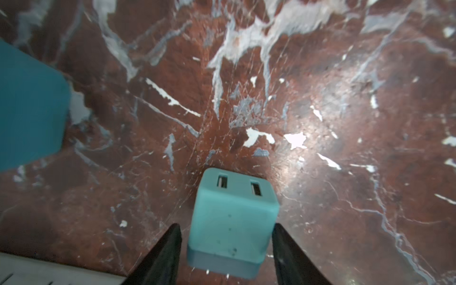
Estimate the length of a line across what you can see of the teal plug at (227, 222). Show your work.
Actual span ≈ 3.9 cm
Edges: (192, 215), (271, 232)
Span in pixels = sqrt((271 - 192)^2 + (232 - 215)^2) = 81 px
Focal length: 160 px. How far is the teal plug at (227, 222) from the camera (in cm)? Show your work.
Distance from the camera = focal length * actual span / span in pixels = 160 * 3.9 / 81 = 7.7 cm
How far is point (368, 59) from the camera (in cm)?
7.6
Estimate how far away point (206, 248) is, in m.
0.079
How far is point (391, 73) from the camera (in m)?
0.077
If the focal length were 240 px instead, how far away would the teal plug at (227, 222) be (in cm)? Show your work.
Distance from the camera = focal length * actual span / span in pixels = 240 * 3.9 / 81 = 11.6 cm
